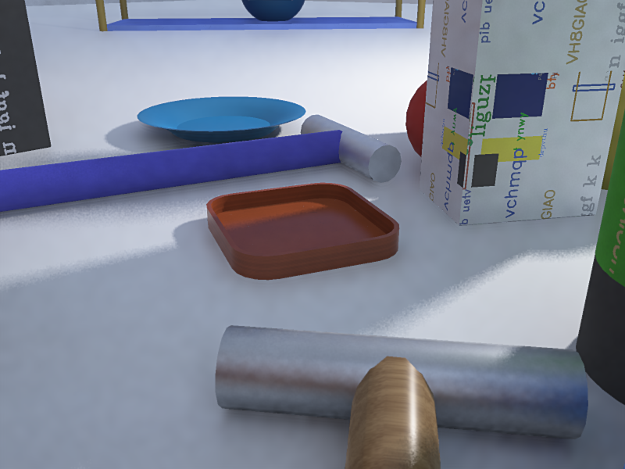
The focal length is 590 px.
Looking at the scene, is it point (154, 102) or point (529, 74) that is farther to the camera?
point (154, 102)

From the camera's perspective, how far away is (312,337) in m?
0.188

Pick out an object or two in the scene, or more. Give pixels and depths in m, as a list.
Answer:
- tray (300,229): 0.329 m
- hammer (198,166): 0.395 m

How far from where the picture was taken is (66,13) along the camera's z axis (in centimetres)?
239.4

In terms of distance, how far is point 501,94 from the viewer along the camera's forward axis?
1.026 feet

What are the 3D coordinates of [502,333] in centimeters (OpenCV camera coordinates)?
(7.7, 4.0, 23.8)

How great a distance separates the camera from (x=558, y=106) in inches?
12.67

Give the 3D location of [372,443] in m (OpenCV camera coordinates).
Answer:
(0.015, 0.052, 0.148)

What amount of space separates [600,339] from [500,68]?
16.0 cm

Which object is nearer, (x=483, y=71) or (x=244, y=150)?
(x=483, y=71)

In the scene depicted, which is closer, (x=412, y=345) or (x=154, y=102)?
(x=412, y=345)

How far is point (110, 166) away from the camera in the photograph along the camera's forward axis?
37.3 centimetres

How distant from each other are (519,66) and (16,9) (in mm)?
375

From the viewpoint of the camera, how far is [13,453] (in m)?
0.178

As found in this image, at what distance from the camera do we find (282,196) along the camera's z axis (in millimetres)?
366

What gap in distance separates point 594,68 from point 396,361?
8.94 inches

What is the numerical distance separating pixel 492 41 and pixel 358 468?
0.235 m

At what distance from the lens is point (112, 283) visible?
277 millimetres
